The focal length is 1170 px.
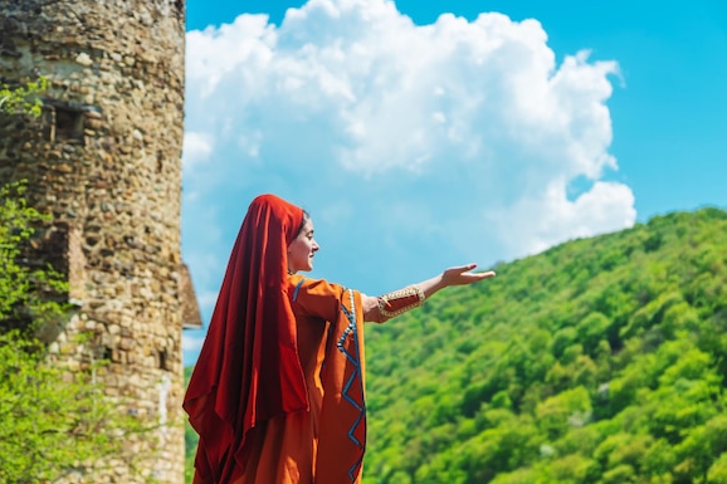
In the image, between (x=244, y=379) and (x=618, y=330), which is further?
(x=618, y=330)

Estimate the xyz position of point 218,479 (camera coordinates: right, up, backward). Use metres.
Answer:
(-0.57, -0.93, -4.57)

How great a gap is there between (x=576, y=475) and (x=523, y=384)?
11858 millimetres

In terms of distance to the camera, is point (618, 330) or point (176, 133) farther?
point (618, 330)

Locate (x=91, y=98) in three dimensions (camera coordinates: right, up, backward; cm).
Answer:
(-269, 142, -1154)

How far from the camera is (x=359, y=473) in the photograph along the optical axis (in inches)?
171

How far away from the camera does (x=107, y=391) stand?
11223 mm

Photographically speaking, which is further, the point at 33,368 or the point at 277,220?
the point at 33,368

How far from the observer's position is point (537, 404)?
5067cm

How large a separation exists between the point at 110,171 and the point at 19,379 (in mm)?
2297

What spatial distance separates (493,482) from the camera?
4607 centimetres

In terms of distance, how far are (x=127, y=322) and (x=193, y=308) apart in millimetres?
2338

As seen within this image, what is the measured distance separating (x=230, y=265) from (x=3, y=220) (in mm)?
6924

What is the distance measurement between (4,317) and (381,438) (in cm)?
4577

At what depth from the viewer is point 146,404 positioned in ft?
37.9

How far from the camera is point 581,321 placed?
180ft

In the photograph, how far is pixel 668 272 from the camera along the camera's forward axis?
54010 mm

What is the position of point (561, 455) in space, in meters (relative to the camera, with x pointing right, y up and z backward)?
(7.69, -8.30, -45.13)

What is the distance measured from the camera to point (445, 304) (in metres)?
74.0

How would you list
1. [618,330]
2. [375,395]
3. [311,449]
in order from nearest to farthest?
[311,449]
[618,330]
[375,395]

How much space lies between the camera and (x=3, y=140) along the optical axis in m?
11.3

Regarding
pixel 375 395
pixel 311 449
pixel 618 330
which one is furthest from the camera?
pixel 375 395

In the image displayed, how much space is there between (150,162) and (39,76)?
54.7 inches
